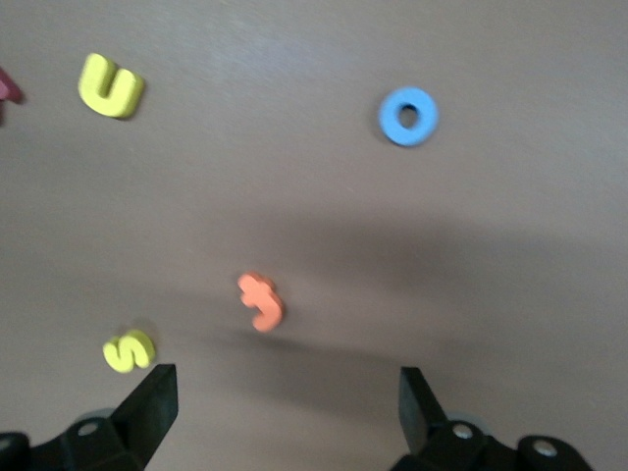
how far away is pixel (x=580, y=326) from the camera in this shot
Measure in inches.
Approx. 8 in.
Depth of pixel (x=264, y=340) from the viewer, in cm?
Approx. 21 cm.
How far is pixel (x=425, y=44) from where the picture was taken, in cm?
Approx. 17 cm.
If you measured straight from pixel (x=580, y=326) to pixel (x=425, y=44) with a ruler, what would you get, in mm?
Approx. 167 mm.
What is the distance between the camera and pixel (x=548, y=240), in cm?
Approx. 19 cm.
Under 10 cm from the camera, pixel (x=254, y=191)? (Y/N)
N.
